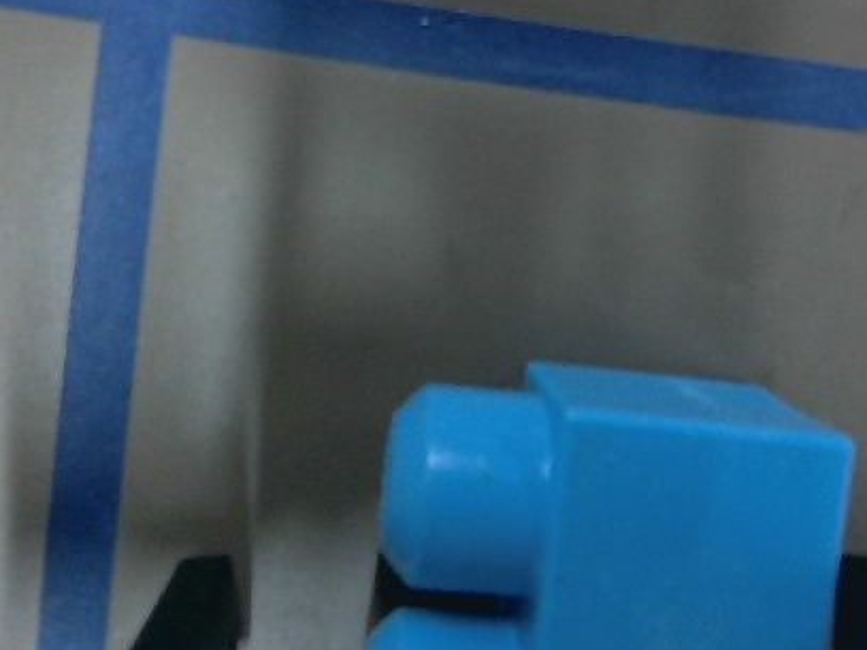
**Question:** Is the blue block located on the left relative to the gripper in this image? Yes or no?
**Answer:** no

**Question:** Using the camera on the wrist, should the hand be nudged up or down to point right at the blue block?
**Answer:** up

